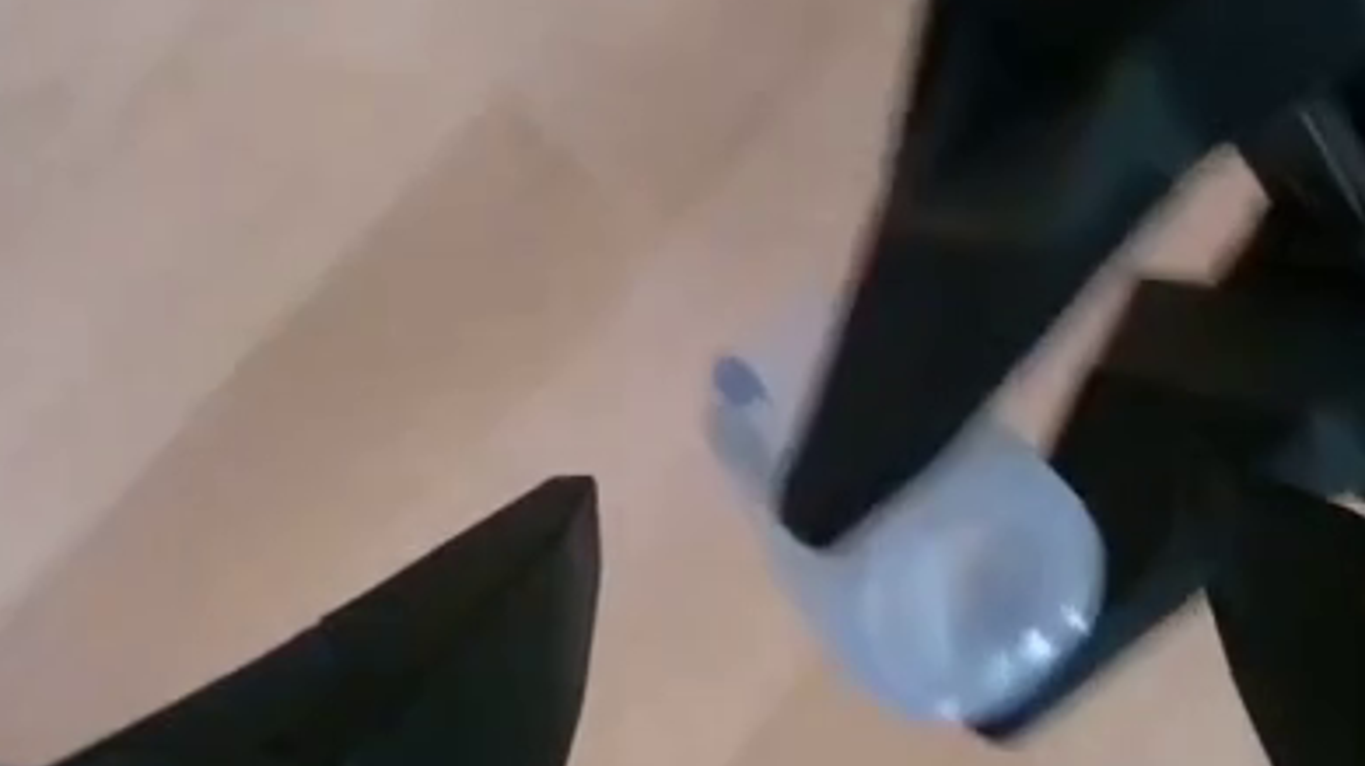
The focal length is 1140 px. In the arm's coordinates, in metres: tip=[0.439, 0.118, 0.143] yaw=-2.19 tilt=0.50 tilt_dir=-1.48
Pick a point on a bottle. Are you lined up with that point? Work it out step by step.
Bottle: pixel (946, 599)
Spot straight below the gripper: (865, 523)
Error right in the image: about 0.010 m
Error up in the image: about -0.009 m
Image right, in the arm's axes = (cos(yaw), sin(yaw)) = (cos(-2.19), sin(-2.19)) = (-0.580, -0.814)
Image up, in the arm's axes = (-sin(yaw), cos(yaw)) = (0.814, -0.580)
Move = error right * image right + error up * image up = 0.010 * (-0.580, -0.814) + (-0.009) * (0.814, -0.580) = (-0.013, -0.003) m
Target = tip + move = (0.439, 0.118) + (-0.013, -0.003) = (0.426, 0.115) m
Distance to move = sqrt((-0.013)^2 + (-0.003)^2) = 0.013 m
Lined up (within 0.02 m)? 0.013 < 0.02, so yes
